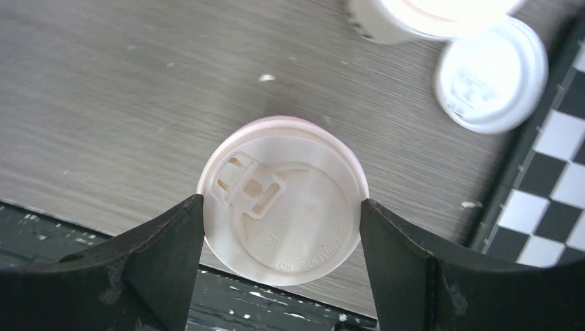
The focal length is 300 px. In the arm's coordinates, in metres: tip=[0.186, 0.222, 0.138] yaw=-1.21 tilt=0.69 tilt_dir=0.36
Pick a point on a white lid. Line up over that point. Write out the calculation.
White lid: at (283, 184)
Spot straight below the gripper: (282, 205)
Offset right in the image ≈ 0.000 m
Offset up in the image ≈ 0.013 m
Image right, in the arm's axes = (cos(yaw), sin(yaw)) = (cos(-1.21), sin(-1.21)) = (0.353, -0.936)
Image up, in the arm's axes = (-sin(yaw), cos(yaw)) = (0.936, 0.353)
Move = offset right × image right + offset up × image up = 0.000 × (0.353, -0.936) + 0.013 × (0.936, 0.353) = (0.012, 0.005) m
New position = tip + move = (0.186, 0.222) + (0.012, 0.005) = (0.198, 0.227) m
Distance to move = √(0.012² + 0.005²) = 0.013 m
Already lined up (within 0.02 m)? 0.013 < 0.02, so yes
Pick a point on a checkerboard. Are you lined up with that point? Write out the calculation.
Checkerboard: at (530, 232)
Spot straight below the gripper: (282, 205)
Offset right in the image ≈ 0.230 m
Offset up in the image ≈ -0.063 m
Image right, in the arm's axes = (cos(yaw), sin(yaw)) = (cos(-1.21), sin(-1.21)) = (0.353, -0.936)
Image up, in the arm's axes = (-sin(yaw), cos(yaw)) = (0.936, 0.353)
Move = offset right × image right + offset up × image up = 0.230 × (0.353, -0.936) + (-0.063) × (0.936, 0.353) = (0.022, -0.238) m
New position = tip + move = (0.186, 0.222) + (0.022, -0.238) = (0.208, -0.016) m
Distance to move = √(0.022² + (-0.238)²) = 0.239 m
Lined up (within 0.02 m)? 0.239 ≥ 0.02, so no
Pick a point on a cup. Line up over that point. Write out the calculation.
Cup: at (388, 21)
Spot straight below the gripper: (282, 205)
Offset right in the image ≈ 0.056 m
Offset up in the image ≈ 0.093 m
Image right, in the arm's axes = (cos(yaw), sin(yaw)) = (cos(-1.21), sin(-1.21)) = (0.353, -0.936)
Image up, in the arm's axes = (-sin(yaw), cos(yaw)) = (0.936, 0.353)
Move = offset right × image right + offset up × image up = 0.056 × (0.353, -0.936) + 0.093 × (0.936, 0.353) = (0.107, -0.020) m
New position = tip + move = (0.186, 0.222) + (0.107, -0.020) = (0.293, 0.202) m
Distance to move = √(0.107² + (-0.020)²) = 0.109 m
Already lined up (within 0.02 m)? 0.109 ≥ 0.02, so no
